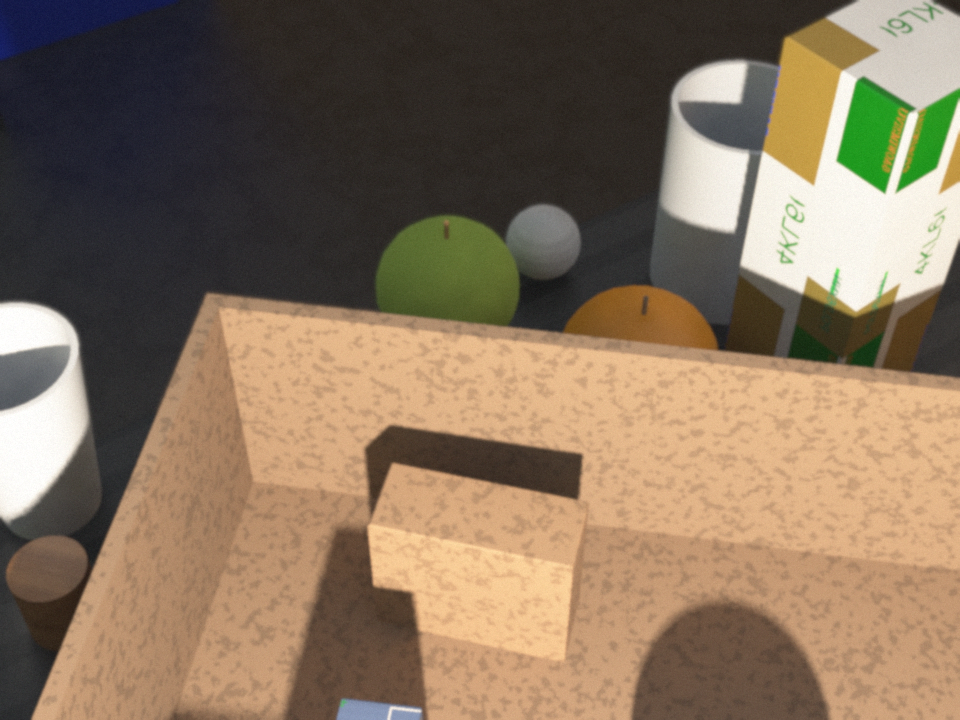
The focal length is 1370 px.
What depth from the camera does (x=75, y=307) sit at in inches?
71.00

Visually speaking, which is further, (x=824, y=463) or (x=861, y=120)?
(x=824, y=463)

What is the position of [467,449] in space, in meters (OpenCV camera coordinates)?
(-0.006, 0.040, 0.602)

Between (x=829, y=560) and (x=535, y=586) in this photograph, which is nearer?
(x=535, y=586)

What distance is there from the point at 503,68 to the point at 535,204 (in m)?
0.329

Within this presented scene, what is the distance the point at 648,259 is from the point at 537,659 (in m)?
0.260

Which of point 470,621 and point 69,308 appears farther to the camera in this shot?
point 69,308

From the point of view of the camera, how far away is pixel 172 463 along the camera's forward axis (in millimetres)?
523

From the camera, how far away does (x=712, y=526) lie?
2.021ft

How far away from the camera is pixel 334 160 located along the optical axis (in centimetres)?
201.0

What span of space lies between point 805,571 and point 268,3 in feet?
6.170

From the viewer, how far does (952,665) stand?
58.0 centimetres

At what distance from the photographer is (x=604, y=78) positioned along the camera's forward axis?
7.044 ft

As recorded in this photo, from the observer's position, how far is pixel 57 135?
2.048m

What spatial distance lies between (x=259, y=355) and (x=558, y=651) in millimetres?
177

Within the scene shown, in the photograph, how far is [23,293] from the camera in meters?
1.821

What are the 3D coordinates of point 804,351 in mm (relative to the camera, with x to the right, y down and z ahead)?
(148, -4, 622)
